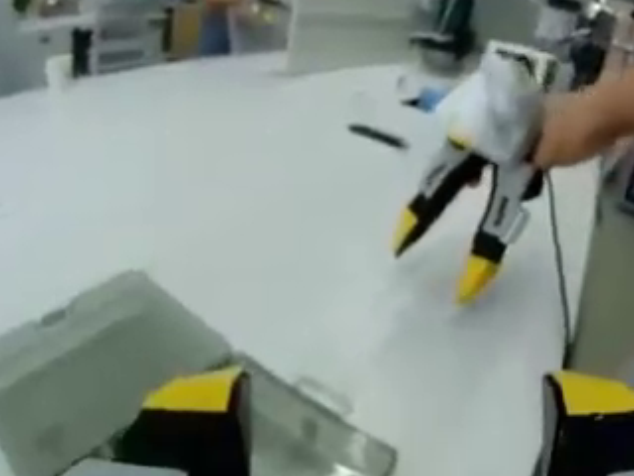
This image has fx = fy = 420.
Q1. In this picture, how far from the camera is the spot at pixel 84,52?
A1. About 93.8 in.

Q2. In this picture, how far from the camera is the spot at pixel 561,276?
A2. About 16.2 in.

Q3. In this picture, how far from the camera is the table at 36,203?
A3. About 17.4 in.

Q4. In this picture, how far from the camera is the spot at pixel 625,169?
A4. About 96.4 in.

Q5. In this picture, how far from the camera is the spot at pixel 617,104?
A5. About 10.3 in.

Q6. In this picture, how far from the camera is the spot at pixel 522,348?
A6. About 12.8 in.

